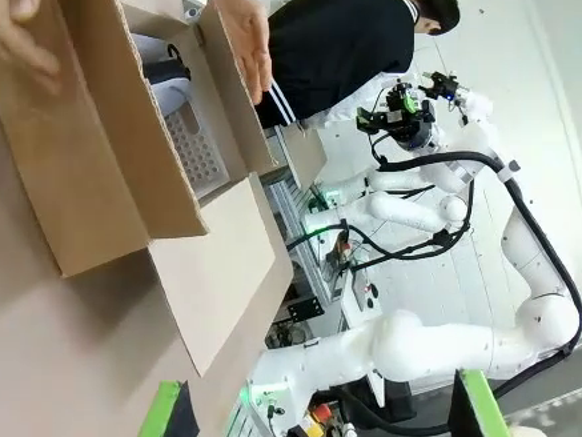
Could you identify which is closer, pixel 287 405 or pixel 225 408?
pixel 225 408

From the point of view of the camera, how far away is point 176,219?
1.083ft

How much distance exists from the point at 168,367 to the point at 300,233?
1504mm

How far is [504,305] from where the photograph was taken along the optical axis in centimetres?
352.7

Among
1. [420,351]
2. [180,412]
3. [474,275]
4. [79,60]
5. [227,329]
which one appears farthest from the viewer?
[474,275]

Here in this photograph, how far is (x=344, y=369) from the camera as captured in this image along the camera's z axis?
37.76 inches

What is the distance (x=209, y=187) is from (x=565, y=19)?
299.0cm

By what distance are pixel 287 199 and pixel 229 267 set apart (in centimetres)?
146.9

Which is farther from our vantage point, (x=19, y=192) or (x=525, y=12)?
(x=525, y=12)

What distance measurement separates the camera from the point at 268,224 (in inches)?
41.68

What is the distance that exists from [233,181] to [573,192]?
3440mm

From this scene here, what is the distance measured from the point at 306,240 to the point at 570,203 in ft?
8.054

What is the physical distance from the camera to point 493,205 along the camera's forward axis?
10.838 feet

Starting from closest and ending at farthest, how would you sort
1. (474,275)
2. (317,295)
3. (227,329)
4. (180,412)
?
(180,412) → (227,329) → (317,295) → (474,275)

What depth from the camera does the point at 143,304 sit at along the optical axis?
0.512m

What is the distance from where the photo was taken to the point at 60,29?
0.318 meters

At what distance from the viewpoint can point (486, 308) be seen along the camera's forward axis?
3554mm

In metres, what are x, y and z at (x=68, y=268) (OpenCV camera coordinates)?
(-0.197, 0.043, 0.397)

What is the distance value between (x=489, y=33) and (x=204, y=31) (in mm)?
3033

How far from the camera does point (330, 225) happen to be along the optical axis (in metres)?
2.026

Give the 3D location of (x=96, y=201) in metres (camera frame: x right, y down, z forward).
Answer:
(-0.153, -0.014, 0.362)

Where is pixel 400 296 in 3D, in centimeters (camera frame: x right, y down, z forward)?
(81.9, 57.9, 352.8)

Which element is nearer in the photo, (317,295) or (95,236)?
(95,236)
